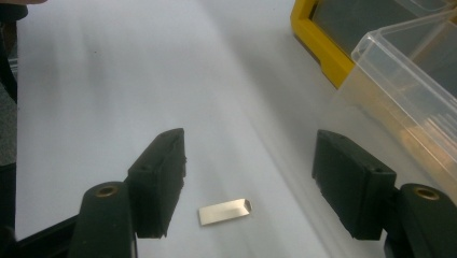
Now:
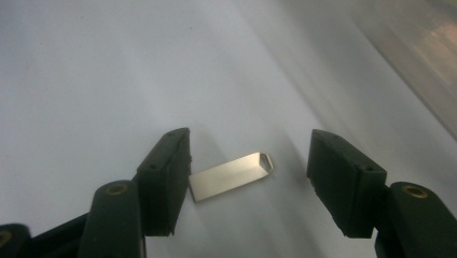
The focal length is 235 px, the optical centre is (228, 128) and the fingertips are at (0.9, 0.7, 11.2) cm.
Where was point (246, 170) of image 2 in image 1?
[235, 209]
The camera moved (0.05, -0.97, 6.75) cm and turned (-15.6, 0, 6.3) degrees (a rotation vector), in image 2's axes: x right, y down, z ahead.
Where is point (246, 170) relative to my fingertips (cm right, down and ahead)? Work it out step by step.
Match in image 1: (235, 209)
Lens distortion: small
With the camera's turn undone = (235, 209) rotated by (15.6, 0, -6.3) degrees = (240, 141)
Shift in y = 141 − 170 = -29 px
Pixels from centre = 141 − 128 = 13 px
Depth = (focal length × move down − pixels from centre × move ahead) / shift = (235 × (-0.97) − 13 × 6.75) / (-29) = (-227.95 − 87.75) / (-29) = -315.7 / (-29) = 10.9 cm
Right of the camera = (x − centre x) × depth / focal length = (246 − 228) × 10.9 / 235 = 0.8 cm
Down from the camera = (y − centre y) × depth / focal length = (170 − 128) × 10.9 / 235 = 1.9 cm
Offset = (right, down, depth) − fingertips = (0.8, 1.9, 10.9) − (0.9, 0.7, 11.2) = (-0.1, 1.2, -0.3) cm
Between the fingers? maybe
